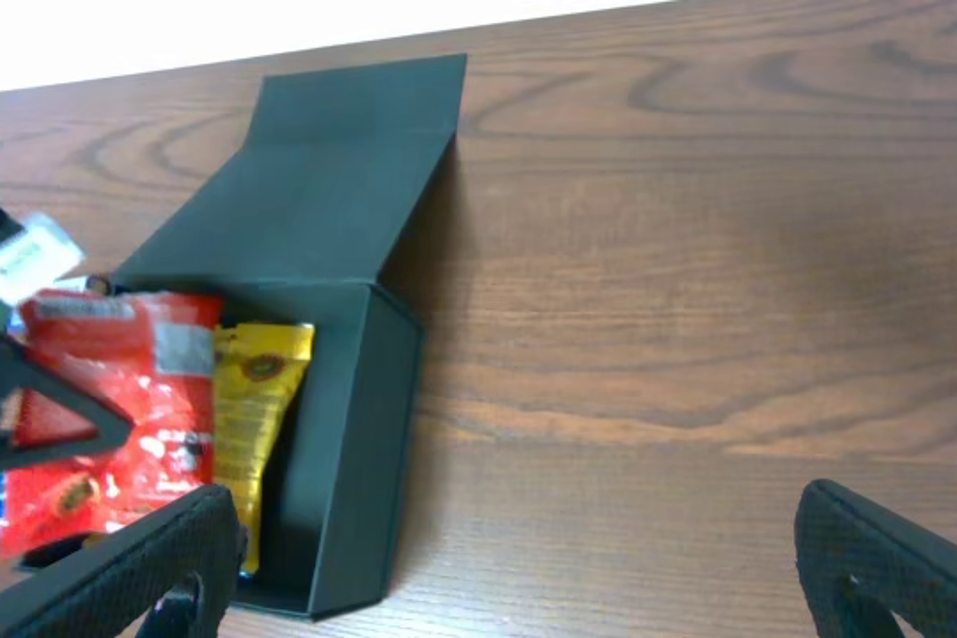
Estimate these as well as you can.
Prompt: How far to the side of the end effector does the yellow plastic packet at (x=263, y=351) lie? No need to be exact.
Response: 17 cm to the left.

Prompt: how far to the lid at (x=298, y=213) from the fingertips
No need to be exact.
Response: 36 cm.

Prompt: What's the camera depth reading for the yellow plastic packet at (x=263, y=351)? No need to be exact.
Response: That's 40 cm.

